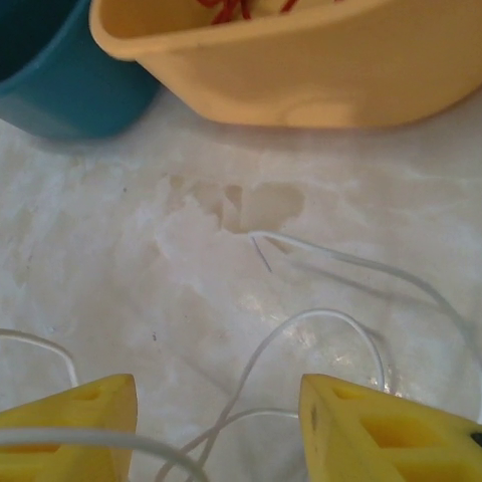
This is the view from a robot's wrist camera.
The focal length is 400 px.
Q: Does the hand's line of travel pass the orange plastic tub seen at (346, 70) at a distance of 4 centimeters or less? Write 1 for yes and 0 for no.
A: 0
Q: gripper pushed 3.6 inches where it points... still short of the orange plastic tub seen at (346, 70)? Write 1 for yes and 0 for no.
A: 0
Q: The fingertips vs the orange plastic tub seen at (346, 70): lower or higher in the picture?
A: lower
